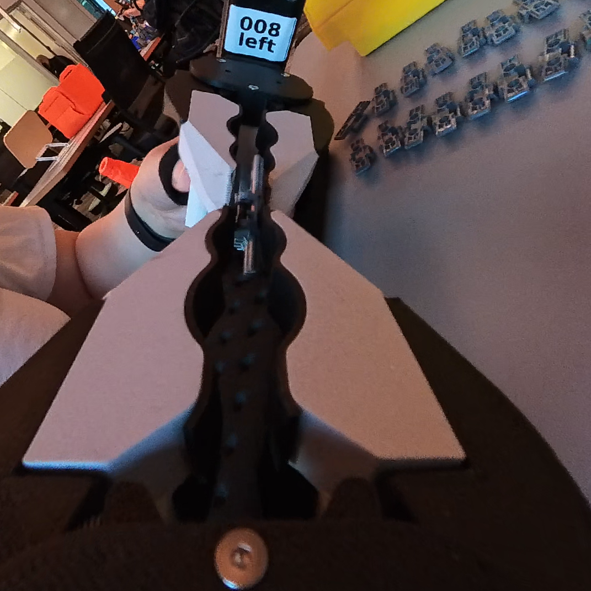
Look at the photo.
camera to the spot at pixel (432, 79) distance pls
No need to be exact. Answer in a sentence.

Along the camera's viewing axis, the spot at pixel (432, 79) is 31 centimetres out.

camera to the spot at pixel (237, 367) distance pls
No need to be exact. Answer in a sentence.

Along the camera's viewing axis, the spot at pixel (237, 367) is 24 centimetres out.

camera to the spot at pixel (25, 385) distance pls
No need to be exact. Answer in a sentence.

Along the camera's viewing axis, the spot at pixel (25, 385) is 7 centimetres out.

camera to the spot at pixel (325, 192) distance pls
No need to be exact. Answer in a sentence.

Along the camera's viewing axis, the spot at pixel (325, 192) is 32 centimetres out.

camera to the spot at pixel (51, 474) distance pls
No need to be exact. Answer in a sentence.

Along the camera's viewing axis, the spot at pixel (51, 474) is 6 centimetres out.

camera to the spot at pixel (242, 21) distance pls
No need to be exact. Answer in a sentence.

Along the camera's viewing axis, the spot at pixel (242, 21) is 24 centimetres out.

